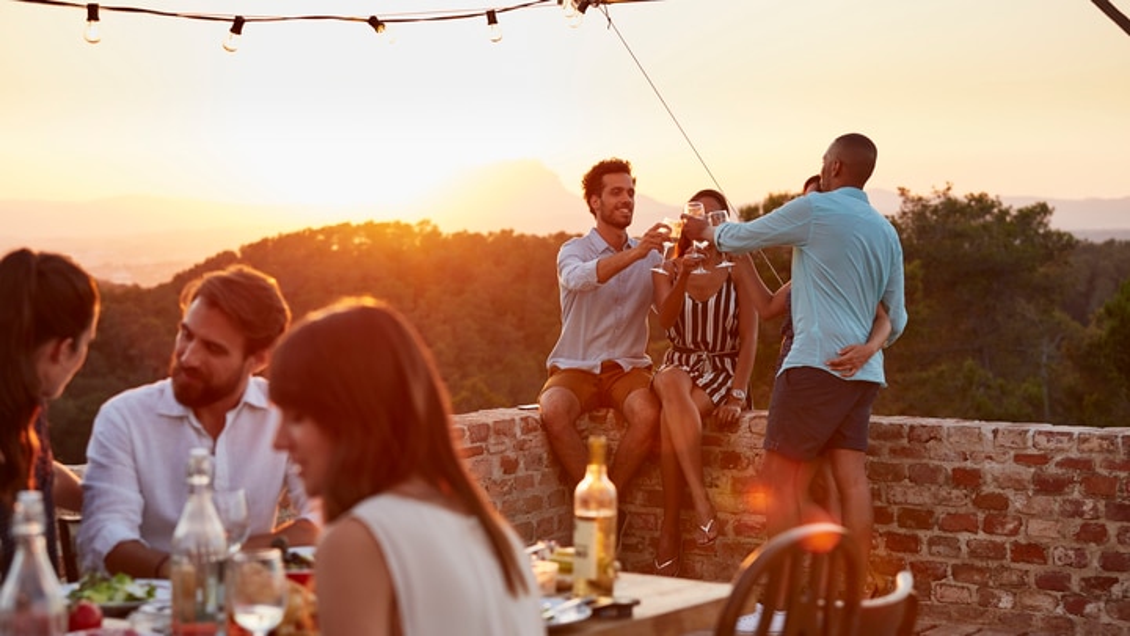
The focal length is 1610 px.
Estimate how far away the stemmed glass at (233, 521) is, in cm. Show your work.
Edge pixels: (227, 490), (236, 552)
Physical size ~ 10.6 cm
Size in the image = sqrt((236 - 227)**2 + (552 - 490)**2) = 63 px
Depth = focal length * physical size / size in the image = 1610 * 10.6 / 63 = 270.9 cm
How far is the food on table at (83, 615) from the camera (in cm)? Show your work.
Edge pixels: (67, 615), (103, 615)
Physical size ~ 5.7 cm
Size in the image = 103 - 67 = 36 px
Depth = focal length * physical size / size in the image = 1610 * 5.7 / 36 = 254.9 cm
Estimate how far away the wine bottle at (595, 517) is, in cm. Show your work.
Edge pixels: (597, 435), (595, 598)
Physical size ~ 30.7 cm
Size in the image = sqrt((597 - 595)**2 + (598 - 435)**2) = 163 px
Depth = focal length * physical size / size in the image = 1610 * 30.7 / 163 = 303.2 cm
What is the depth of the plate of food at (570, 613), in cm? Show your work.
Edge pixels: (542, 613), (592, 609)
Physical size ~ 9.2 cm
Size in the image = sqrt((592 - 542)**2 + (613 - 609)**2) = 50 px
Depth = focal length * physical size / size in the image = 1610 * 9.2 / 50 = 296.2 cm
